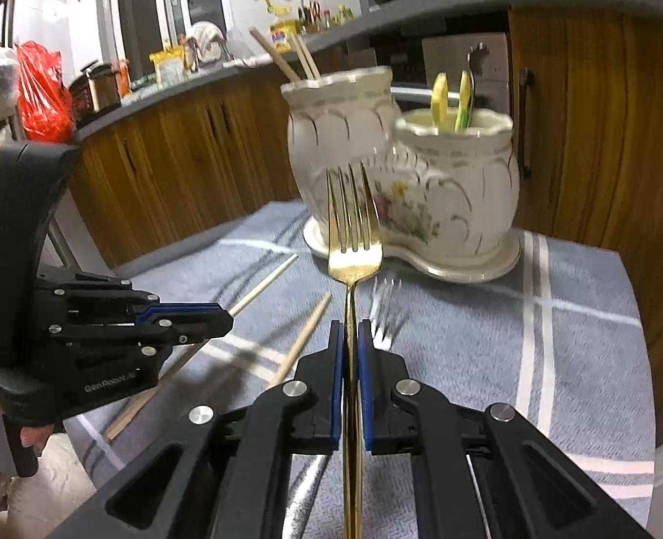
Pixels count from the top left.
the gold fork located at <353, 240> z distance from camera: 15.9 cm.
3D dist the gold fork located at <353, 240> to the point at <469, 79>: 15.7 cm.
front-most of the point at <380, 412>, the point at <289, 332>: The point at <380, 412>.
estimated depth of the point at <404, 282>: 22.9 cm.
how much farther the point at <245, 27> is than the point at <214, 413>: 117.3 cm.
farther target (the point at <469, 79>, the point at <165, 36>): The point at <165, 36>.
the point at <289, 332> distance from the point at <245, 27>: 181.4 cm.
